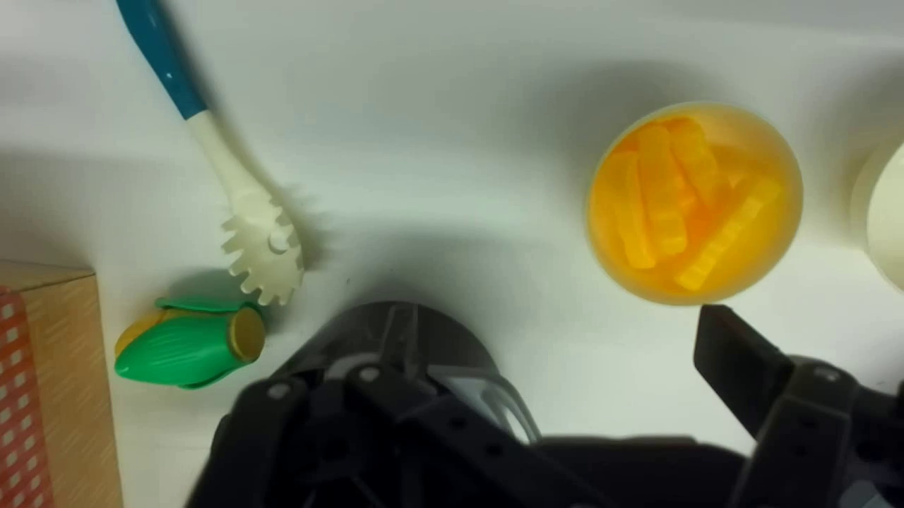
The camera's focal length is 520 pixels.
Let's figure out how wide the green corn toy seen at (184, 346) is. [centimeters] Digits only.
4.5
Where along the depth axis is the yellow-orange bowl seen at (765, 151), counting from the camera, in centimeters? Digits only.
19.2
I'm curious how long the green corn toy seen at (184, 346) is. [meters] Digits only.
0.067
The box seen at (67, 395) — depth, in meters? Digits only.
0.256
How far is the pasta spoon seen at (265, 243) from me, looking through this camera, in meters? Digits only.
0.249
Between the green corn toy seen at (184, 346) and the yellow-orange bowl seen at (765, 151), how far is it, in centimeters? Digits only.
25.8
